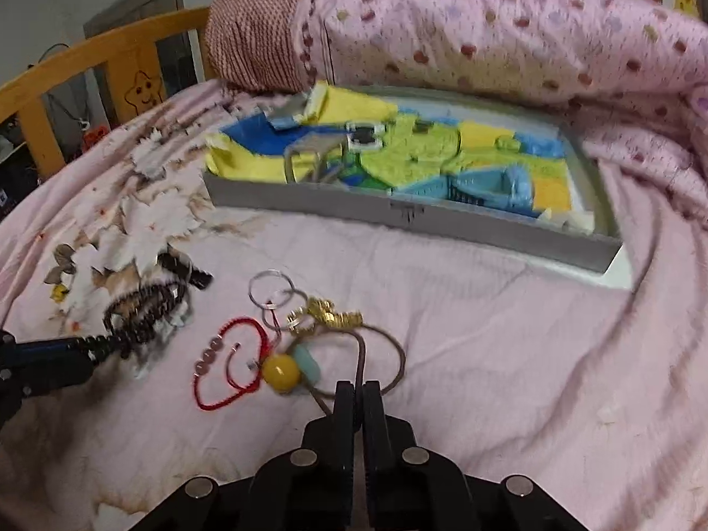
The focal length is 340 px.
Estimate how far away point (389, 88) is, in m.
0.375
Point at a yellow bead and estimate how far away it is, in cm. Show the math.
Location: (280, 372)
Endpoints: (266, 357), (295, 386)
Size in the image = sqrt((295 - 266)^2 + (386 - 357)^2) = 41 px
Physical size ≈ 2.0 cm
Depth = focal length * physical size / size in the image = 340 * 2.0 / 41 = 16.6 cm
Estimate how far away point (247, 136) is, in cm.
30.6
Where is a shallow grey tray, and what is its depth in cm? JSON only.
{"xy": [593, 251], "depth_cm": 19.3}
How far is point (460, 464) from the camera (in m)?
0.133
